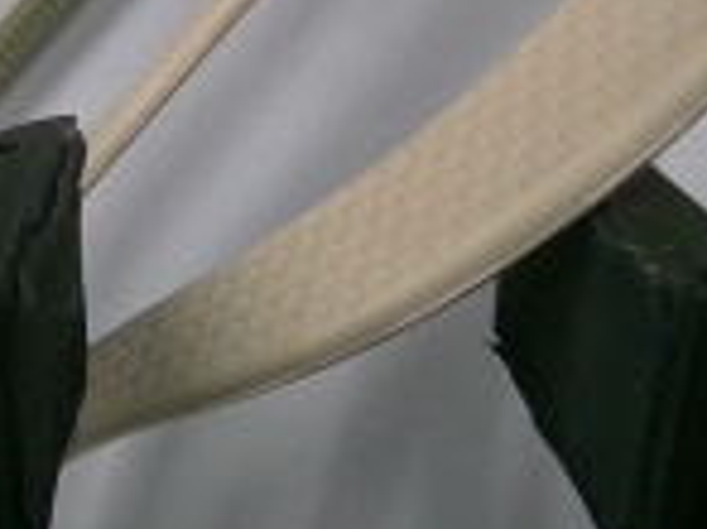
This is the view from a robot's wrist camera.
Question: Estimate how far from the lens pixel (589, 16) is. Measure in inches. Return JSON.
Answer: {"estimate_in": 3.2}

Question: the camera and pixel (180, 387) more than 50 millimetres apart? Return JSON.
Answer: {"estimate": true}

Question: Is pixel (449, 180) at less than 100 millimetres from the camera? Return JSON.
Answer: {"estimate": true}

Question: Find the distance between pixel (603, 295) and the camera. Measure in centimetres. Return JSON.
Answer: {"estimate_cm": 8.6}

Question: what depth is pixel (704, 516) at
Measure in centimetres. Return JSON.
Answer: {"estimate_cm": 8.4}

